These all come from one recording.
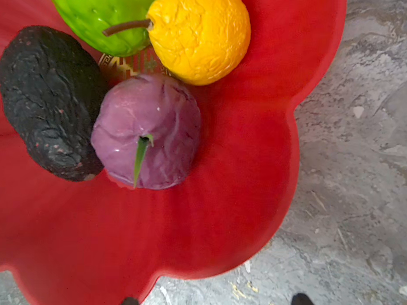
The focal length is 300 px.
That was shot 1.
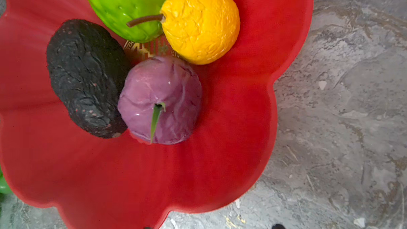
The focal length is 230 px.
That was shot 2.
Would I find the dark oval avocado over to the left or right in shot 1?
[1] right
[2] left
[2] left
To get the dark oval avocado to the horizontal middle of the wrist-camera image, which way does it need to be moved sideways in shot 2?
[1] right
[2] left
[1] right
